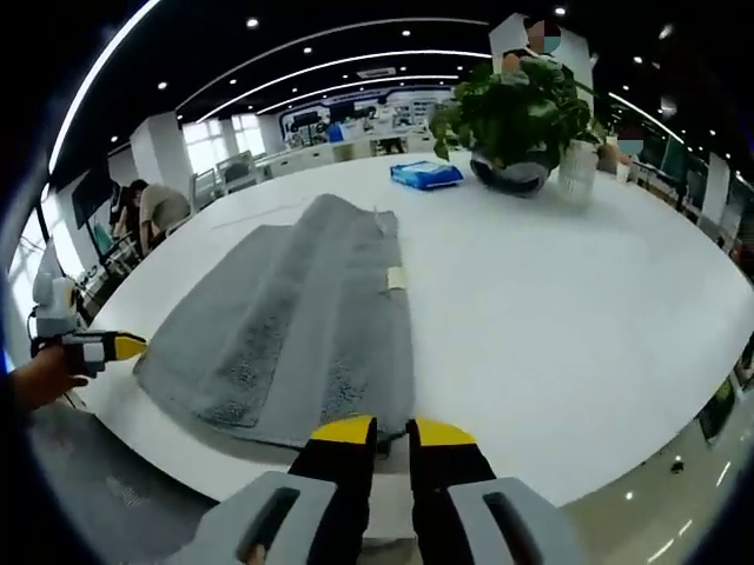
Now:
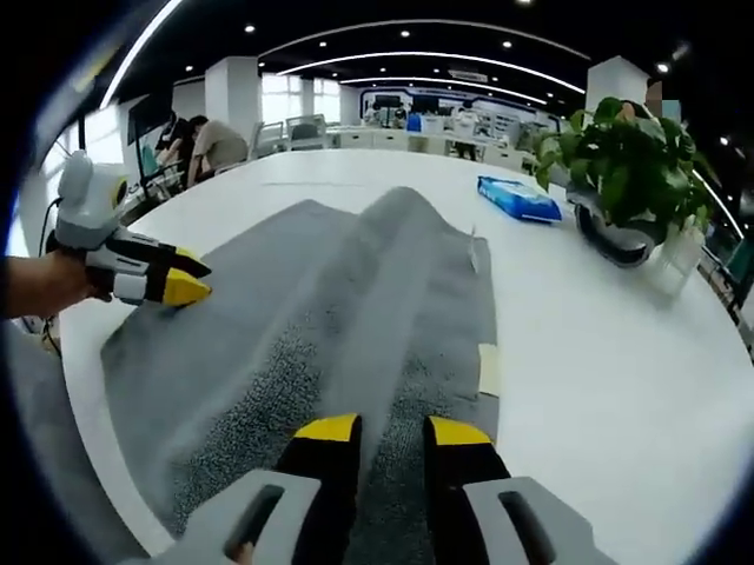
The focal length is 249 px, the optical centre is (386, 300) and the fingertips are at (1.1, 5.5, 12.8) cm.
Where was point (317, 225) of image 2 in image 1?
[258, 252]
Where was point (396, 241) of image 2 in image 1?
[320, 243]
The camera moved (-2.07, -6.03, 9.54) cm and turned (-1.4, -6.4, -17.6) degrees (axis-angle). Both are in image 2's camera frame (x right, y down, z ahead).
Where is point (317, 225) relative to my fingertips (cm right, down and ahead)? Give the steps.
In image 1: (258, 252)
Lens distortion: too large to triangulate
Depth: about 27.8 cm
Right of the camera: about -8.2 cm
Down from the camera: about -9.0 cm
From the fingertips = (right, down, depth) - fingertips = (-8.2, -9.0, 27.8) - (1.1, 5.5, 12.8) = (-9.3, -14.5, 15.0) cm
Between the fingers? no
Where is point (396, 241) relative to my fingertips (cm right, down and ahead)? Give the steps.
In image 1: (320, 243)
Lens distortion: too large to triangulate
Depth: about 23.3 cm
Right of the camera = (x - centre x) * depth / focal length = (396 - 386) * 23.3 / 249 = 0.9 cm
Down from the camera = (y - centre y) * depth / focal length = (241 - 300) * 23.3 / 249 = -5.5 cm
From the fingertips = (right, down, depth) - fingertips = (0.9, -5.5, 23.3) - (1.1, 5.5, 12.8) = (-0.2, -11.0, 10.5) cm
Between the fingers? no
